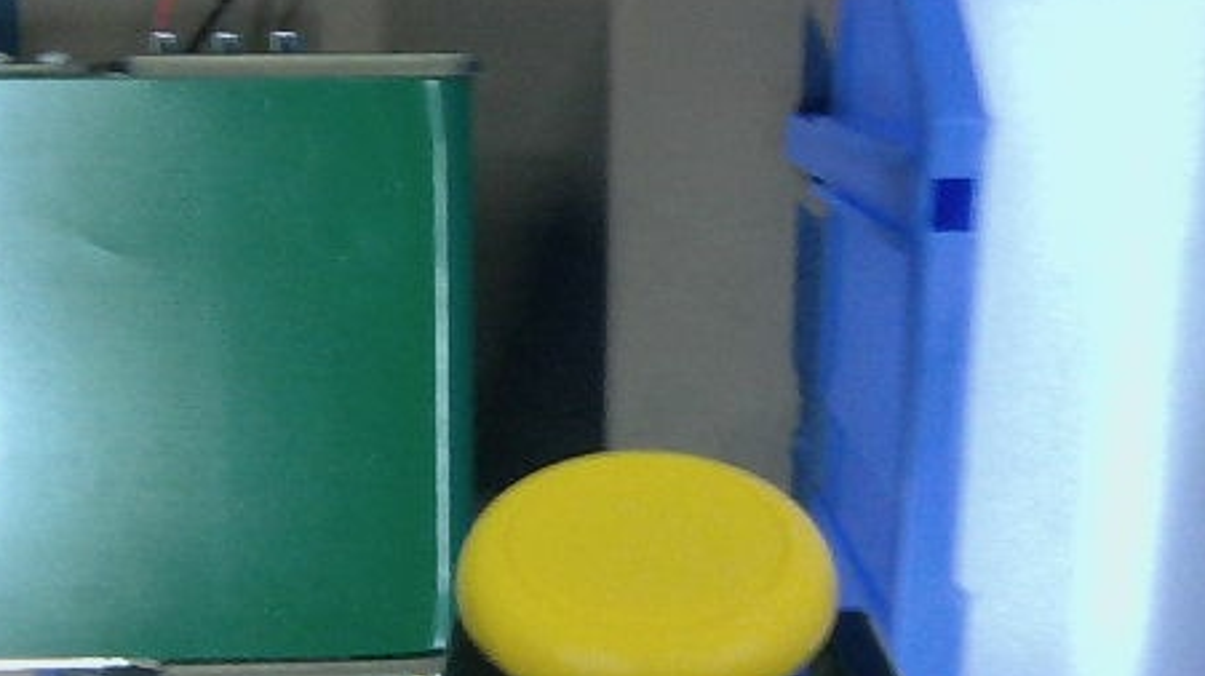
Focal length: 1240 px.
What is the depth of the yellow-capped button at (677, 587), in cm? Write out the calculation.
Real size ≈ 4.1 cm
Edges: (458, 587), (834, 587)
Size in the image = 834 − 458 = 376 px
Depth = focal length × real size / size in the image = 1240 × 4.1 / 376 = 13.5 cm
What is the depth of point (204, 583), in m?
0.318
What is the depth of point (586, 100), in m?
0.368
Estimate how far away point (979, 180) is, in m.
0.234
